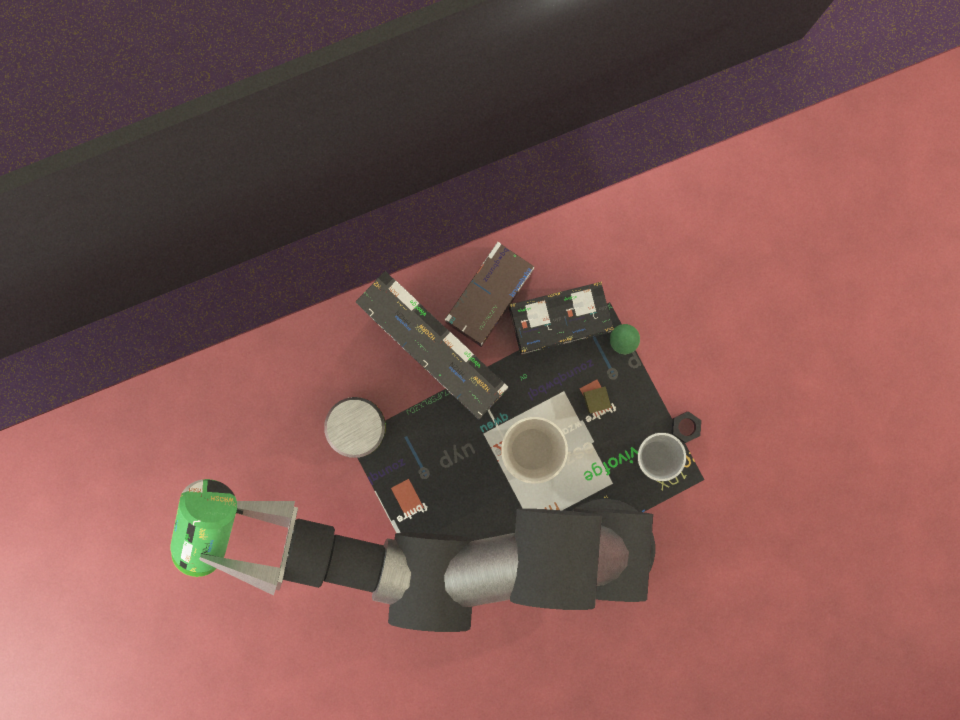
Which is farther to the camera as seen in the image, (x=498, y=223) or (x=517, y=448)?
(x=498, y=223)

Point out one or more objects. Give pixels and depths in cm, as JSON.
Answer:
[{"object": "box", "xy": [560, 318], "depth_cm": 215.3}, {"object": "ball", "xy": [625, 339], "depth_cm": 218.2}]

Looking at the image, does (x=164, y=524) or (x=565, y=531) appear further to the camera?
(x=164, y=524)

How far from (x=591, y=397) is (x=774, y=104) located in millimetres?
1115

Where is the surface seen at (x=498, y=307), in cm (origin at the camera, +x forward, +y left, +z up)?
(215.8, -2.6, 7.3)

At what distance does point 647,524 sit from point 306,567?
0.455 metres

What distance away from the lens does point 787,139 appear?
7.341 feet

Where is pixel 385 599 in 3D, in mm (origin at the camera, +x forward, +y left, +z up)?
(1979, 120, -303)

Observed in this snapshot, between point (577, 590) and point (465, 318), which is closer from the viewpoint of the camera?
point (577, 590)

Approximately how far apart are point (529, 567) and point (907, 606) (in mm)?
629

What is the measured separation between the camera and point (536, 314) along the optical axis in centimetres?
215.3

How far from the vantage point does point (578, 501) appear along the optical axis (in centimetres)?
221.5

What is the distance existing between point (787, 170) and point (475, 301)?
49.1 centimetres

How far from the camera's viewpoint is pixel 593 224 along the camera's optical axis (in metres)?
2.232

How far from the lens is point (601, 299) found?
2154 millimetres

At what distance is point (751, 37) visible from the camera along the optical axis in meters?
2.834

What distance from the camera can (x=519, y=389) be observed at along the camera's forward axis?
2.222 metres

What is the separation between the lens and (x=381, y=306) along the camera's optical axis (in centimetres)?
194.6
